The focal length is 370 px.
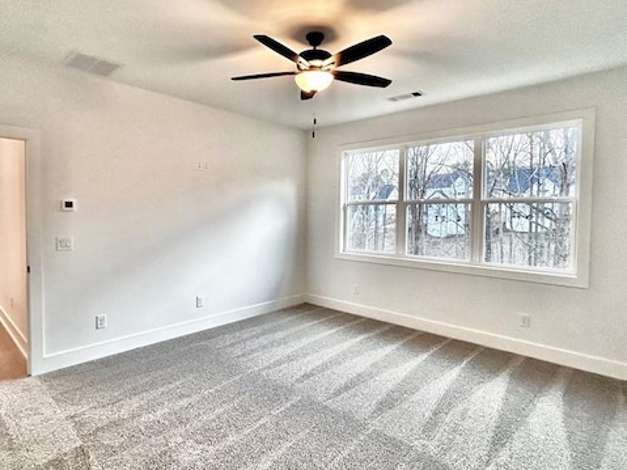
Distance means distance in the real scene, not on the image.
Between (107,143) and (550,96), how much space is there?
417cm

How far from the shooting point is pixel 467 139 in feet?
13.6

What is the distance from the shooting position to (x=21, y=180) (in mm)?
3138

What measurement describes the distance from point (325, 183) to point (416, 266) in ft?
5.86

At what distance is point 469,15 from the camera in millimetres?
2356

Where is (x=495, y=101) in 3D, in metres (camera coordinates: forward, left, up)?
(3.93, -1.85, 1.37)

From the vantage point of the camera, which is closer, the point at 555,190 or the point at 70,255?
the point at 70,255

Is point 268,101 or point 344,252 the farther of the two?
point 344,252

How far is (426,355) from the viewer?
368 centimetres

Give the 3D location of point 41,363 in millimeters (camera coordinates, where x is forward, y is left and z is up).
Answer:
(2953, 2321, -1090)

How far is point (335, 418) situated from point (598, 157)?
3139 mm

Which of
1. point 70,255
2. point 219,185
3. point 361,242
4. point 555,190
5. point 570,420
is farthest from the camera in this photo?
point 361,242

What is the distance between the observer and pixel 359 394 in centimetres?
286

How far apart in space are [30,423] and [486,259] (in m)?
4.22

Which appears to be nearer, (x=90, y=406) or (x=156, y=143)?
(x=90, y=406)

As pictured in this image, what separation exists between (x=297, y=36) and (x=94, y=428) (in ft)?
9.69

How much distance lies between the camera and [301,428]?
237 centimetres

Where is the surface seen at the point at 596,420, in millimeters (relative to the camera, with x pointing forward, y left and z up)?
(2646, -1894, -1254)

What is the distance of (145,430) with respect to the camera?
2.25 metres

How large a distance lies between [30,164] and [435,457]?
361 cm

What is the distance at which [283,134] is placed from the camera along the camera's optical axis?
5.17 m

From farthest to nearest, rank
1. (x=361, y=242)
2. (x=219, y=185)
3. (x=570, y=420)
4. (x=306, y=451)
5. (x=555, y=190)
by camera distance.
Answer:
(x=361, y=242), (x=219, y=185), (x=555, y=190), (x=570, y=420), (x=306, y=451)

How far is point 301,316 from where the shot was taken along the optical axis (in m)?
4.89
